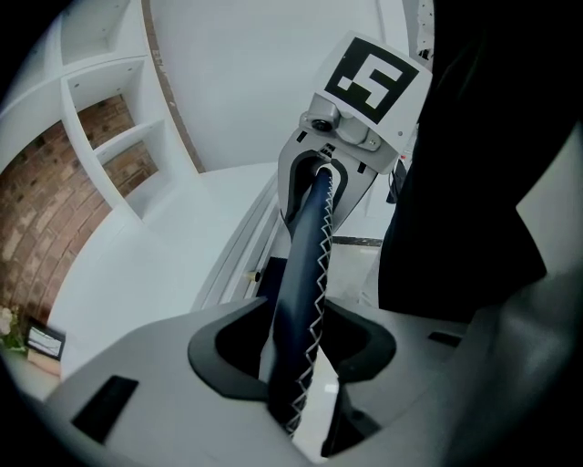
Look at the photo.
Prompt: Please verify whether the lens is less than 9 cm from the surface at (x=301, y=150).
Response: no

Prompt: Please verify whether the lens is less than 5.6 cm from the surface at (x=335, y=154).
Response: no

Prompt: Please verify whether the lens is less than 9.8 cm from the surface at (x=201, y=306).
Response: no

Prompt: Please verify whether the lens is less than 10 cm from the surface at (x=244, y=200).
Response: no

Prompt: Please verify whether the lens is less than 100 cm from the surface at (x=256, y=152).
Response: yes

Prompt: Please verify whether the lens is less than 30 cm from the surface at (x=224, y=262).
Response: yes

